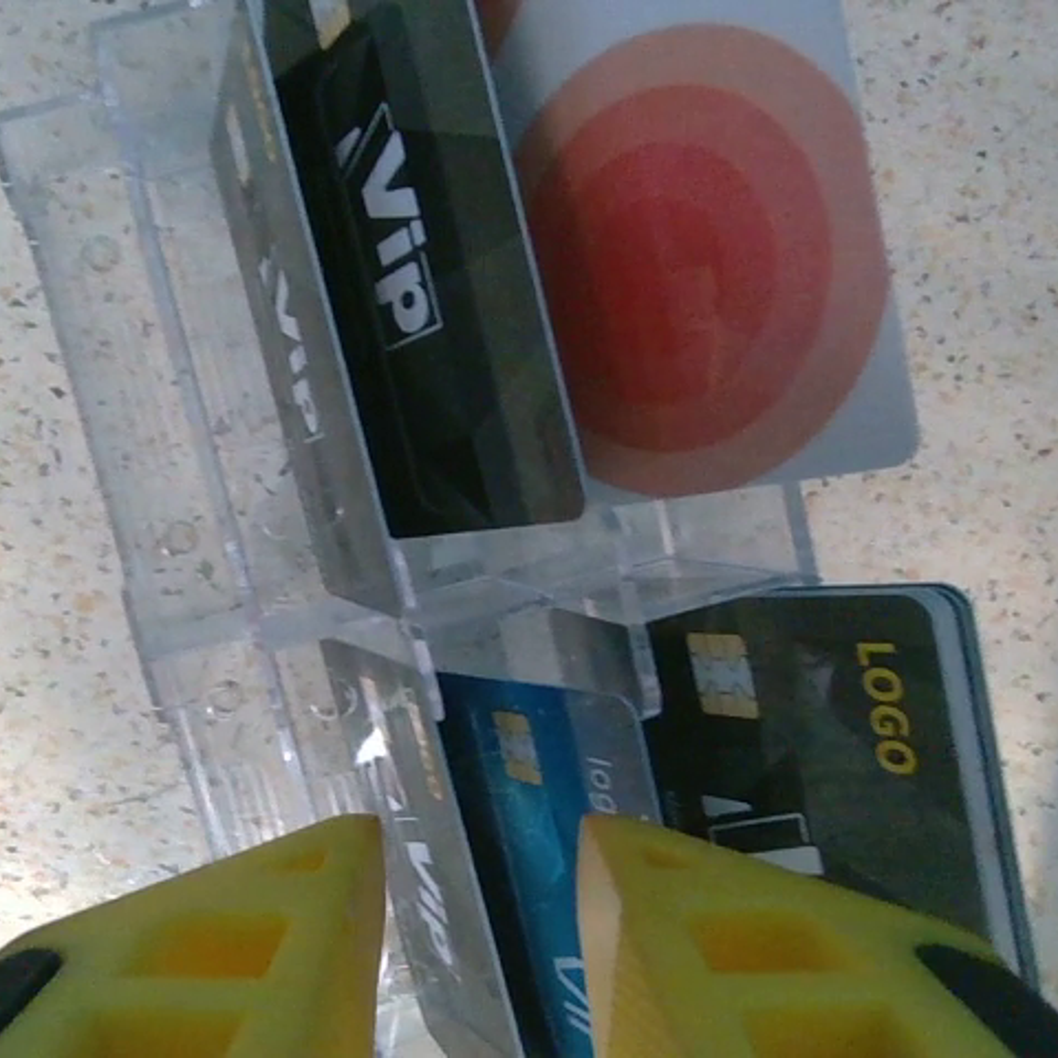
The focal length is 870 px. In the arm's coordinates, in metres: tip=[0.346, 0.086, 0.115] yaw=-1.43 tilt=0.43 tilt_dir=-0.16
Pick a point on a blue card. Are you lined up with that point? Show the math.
Blue card: pixel (532, 825)
Spot straight below the gripper: (441, 745)
Offset right in the image: about 0.013 m
Offset up in the image: about -0.009 m
Image right, in the arm's axes = (cos(yaw), sin(yaw)) = (cos(-1.43), sin(-1.43)) = (0.140, -0.990)
Image up, in the arm's axes = (-sin(yaw), cos(yaw)) = (0.990, 0.140)
Move = offset right * image right + offset up * image up = 0.013 * (0.140, -0.990) + (-0.009) * (0.990, 0.140) = (-0.007, -0.014) m
Goal = tip + move = (0.346, 0.086) + (-0.007, -0.014) = (0.339, 0.072) m
Length of the move = sqrt((-0.007)^2 + (-0.014)^2) = 0.016 m
Lined up (within 0.02 m)? 0.016 < 0.02, so yes
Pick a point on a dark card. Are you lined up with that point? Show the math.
Dark card: pixel (840, 761)
Spot straight below the gripper: (441, 745)
Offset right in the image: about 0.042 m
Offset up in the image: about 0.009 m
Image right, in the arm's axes = (cos(yaw), sin(yaw)) = (cos(-1.43), sin(-1.43)) = (0.140, -0.990)
Image up, in the arm's axes = (-sin(yaw), cos(yaw)) = (0.990, 0.140)
Move = offset right * image right + offset up * image up = 0.042 * (0.140, -0.990) + 0.009 * (0.990, 0.140) = (0.015, -0.040) m
Goal = tip + move = (0.346, 0.086) + (0.015, -0.040) = (0.361, 0.046) m
Length of the move = sqrt(0.015^2 + (-0.040)^2) = 0.043 m
Lined up (within 0.02 m)? 0.043 >= 0.02, so no
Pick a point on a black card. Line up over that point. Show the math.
Black card: pixel (422, 287)
Spot straight below the gripper: (441, 745)
Offset right in the image: about -0.004 m
Offset up in the image: about 0.067 m
Image right, in the arm's axes = (cos(yaw), sin(yaw)) = (cos(-1.43), sin(-1.43)) = (0.140, -0.990)
Image up, in the arm's axes = (-sin(yaw), cos(yaw)) = (0.990, 0.140)
Move = offset right * image right + offset up * image up = -0.004 * (0.140, -0.990) + 0.067 * (0.990, 0.140) = (0.066, 0.013) m
Goal = tip + move = (0.346, 0.086) + (0.066, 0.013) = (0.412, 0.099) m
Length of the move = sqrt(0.066^2 + 0.013^2) = 0.067 m
Lined up before moving (within 0.02 m)? 0.067 >= 0.02, so no
